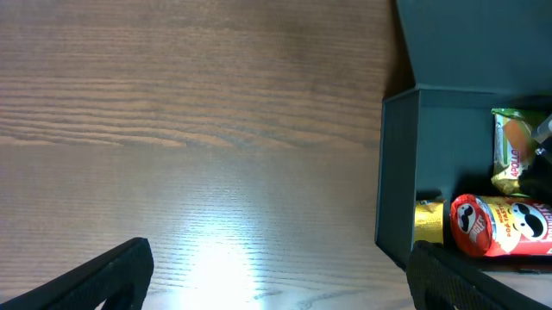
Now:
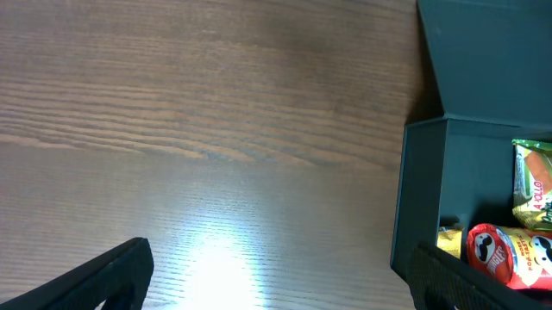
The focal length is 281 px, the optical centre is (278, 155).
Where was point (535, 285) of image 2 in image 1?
[514, 251]
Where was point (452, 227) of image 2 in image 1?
[434, 200]
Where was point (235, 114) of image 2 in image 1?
[210, 100]
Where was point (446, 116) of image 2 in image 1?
[417, 87]
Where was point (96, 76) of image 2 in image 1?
[67, 70]
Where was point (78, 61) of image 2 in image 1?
[47, 56]
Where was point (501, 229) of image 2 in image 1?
[481, 198]
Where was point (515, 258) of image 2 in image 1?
[494, 226]
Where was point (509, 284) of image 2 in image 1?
[488, 252]
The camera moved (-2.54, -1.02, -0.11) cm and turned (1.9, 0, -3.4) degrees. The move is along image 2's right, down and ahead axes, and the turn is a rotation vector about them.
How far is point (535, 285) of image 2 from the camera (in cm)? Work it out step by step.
Match in image 1: (514, 251)
Lens distortion: small
With the camera's turn undone = (514, 251) rotated by (-1.9, 0, 3.4) degrees = (511, 276)
Parallax in x = 511 − 535 = -24 px
Pixels from centre = 511 − 278 = 233 px
Depth = (focal length × move right − pixels from centre × move ahead) ÷ parallax = (281 × (-2.54) − 233 × (-0.11)) ÷ (-24) = (-713.74 − (-25.63)) ÷ (-24) = -688.11 ÷ (-24) = 28.7 cm
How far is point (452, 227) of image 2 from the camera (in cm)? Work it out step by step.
Match in image 1: (434, 200)
Lens distortion: small
With the camera's turn undone = (434, 200) rotated by (-1.9, 0, 3.4) degrees = (432, 219)
Parallax in x = 432 − 452 = -20 px
Pixels from centre = 432 − 278 = 154 px
Depth = (focal length × move right − pixels from centre × move ahead) ÷ parallax = (281 × (-2.54) − 154 × (-0.11)) ÷ (-20) = (-713.74 − (-16.94)) ÷ (-20) = -696.8 ÷ (-20) = 34.8 cm
